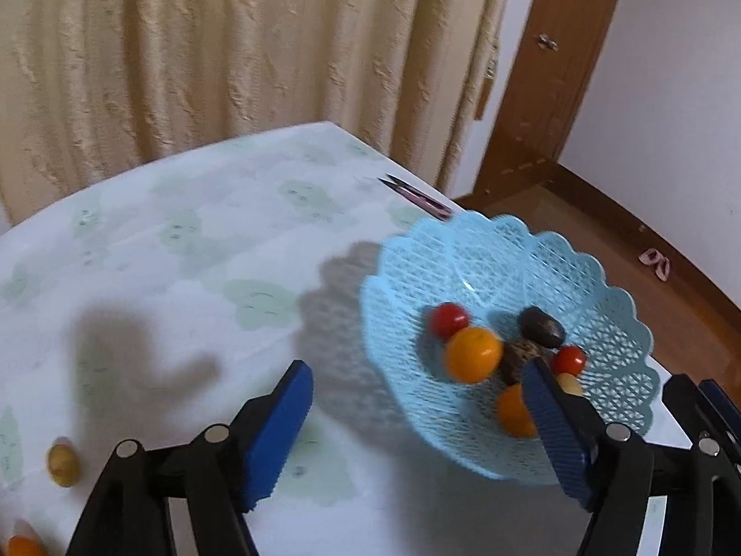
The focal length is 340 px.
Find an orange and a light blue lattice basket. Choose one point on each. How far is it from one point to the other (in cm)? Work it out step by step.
Orange: pixel (471, 356), depth ≈ 19.9 cm
Light blue lattice basket: pixel (487, 265), depth ≈ 28.9 cm
Gap in the image plane ≈ 6.2 cm
Depth gap = 28.9 - 19.9 = 9.0 cm
Total distance = √(gap in the image plane² + depth gap²) = √(6.2² + 9.0²) = 10.9 cm
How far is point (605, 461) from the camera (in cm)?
6.4
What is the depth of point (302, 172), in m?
0.382
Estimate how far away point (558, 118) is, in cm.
184.7
